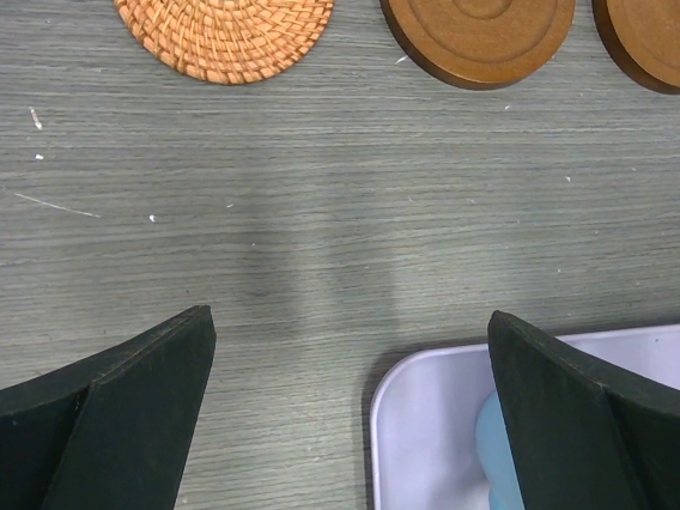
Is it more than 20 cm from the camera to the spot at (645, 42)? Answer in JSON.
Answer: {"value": true}
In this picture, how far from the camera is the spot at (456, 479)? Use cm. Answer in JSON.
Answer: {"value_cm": 24.5}
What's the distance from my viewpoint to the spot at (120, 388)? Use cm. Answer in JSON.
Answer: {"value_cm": 9.0}
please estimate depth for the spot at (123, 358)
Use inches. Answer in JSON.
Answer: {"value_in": 3.9}
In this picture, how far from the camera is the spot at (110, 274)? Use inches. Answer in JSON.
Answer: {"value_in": 8.7}
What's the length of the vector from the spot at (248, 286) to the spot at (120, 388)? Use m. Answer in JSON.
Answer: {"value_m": 0.142}
